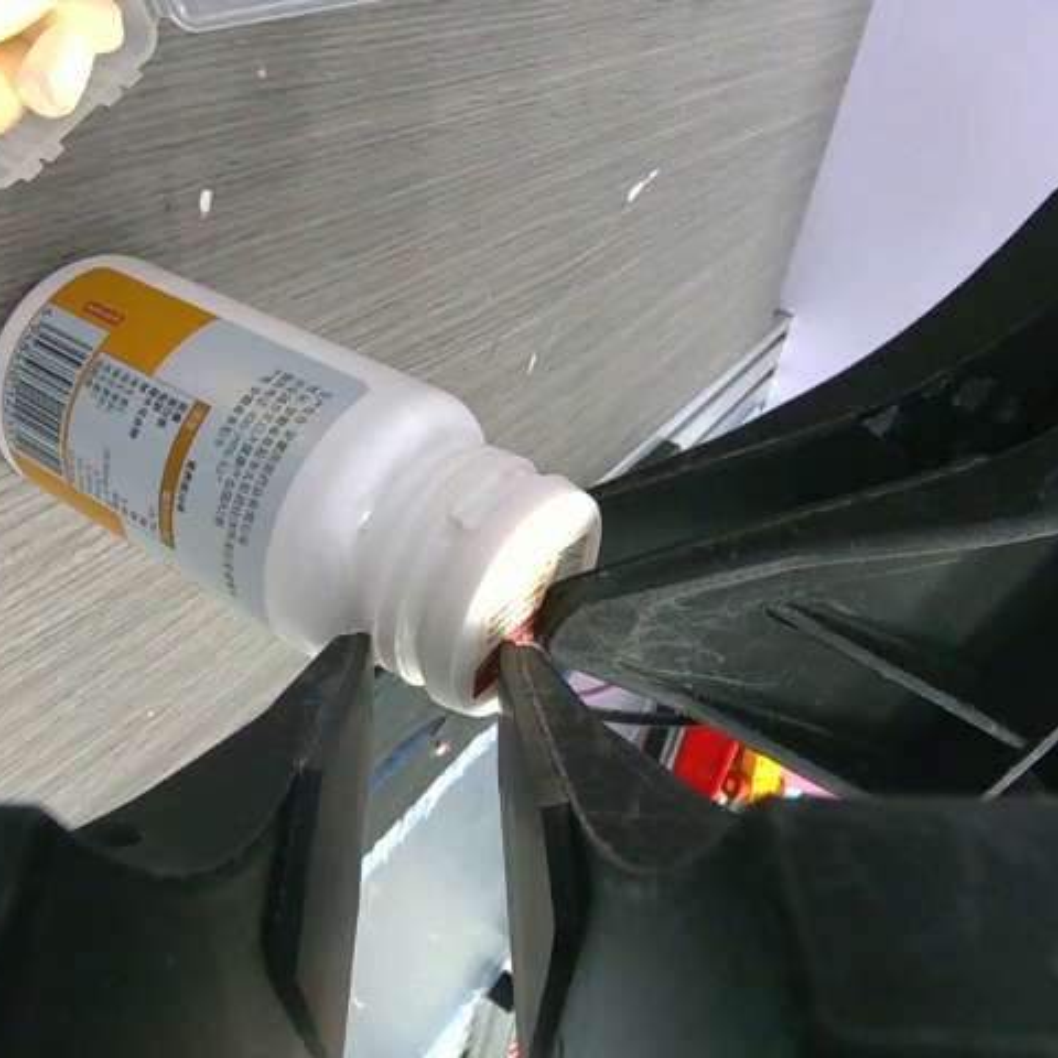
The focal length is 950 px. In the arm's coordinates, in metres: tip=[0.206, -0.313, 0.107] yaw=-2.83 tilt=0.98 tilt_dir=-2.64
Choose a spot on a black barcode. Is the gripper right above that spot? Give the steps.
Black barcode: at (38, 397)
Going straight down, the gripper lands at: (34, 444)
Error right in the picture ≈ -0.005 m
Error up in the picture ≈ 0.020 m
Picture right, in the arm's axes = (cos(yaw), sin(yaw)) = (cos(-2.83), sin(-2.83)) = (-0.952, -0.307)
Picture up, in the arm's axes = (-sin(yaw), cos(yaw)) = (0.307, -0.952)
Move = error right * picture right + error up * picture up = -0.005 * (-0.952, -0.307) + 0.020 * (0.307, -0.952) = (0.011, -0.018) m
Target = tip + move = (0.206, -0.313) + (0.011, -0.018) = (0.217, -0.331) m
Length of the move = sqrt(0.011^2 + (-0.018)^2) = 0.021 m
Lined up (within 0.02 m)? 0.021 >= 0.02, so no
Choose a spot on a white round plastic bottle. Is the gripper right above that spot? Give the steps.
White round plastic bottle: at (241, 463)
Going straight down, the gripper lands at: (34, 444)
Error right in the picture ≈ -0.003 m
Error up in the picture ≈ 0.023 m
Picture right, in the arm's axes = (cos(yaw), sin(yaw)) = (cos(-2.83), sin(-2.83)) = (-0.952, -0.307)
Picture up, in the arm's axes = (-sin(yaw), cos(yaw)) = (0.307, -0.952)
Move = error right * picture right + error up * picture up = -0.003 * (-0.952, -0.307) + 0.023 * (0.307, -0.952) = (0.010, -0.021) m
Target = tip + move = (0.206, -0.313) + (0.010, -0.021) = (0.216, -0.334) m
Length of the move = sqrt(0.010^2 + (-0.021)^2) = 0.023 m
Lined up (within 0.02 m)? 0.023 >= 0.02, so no
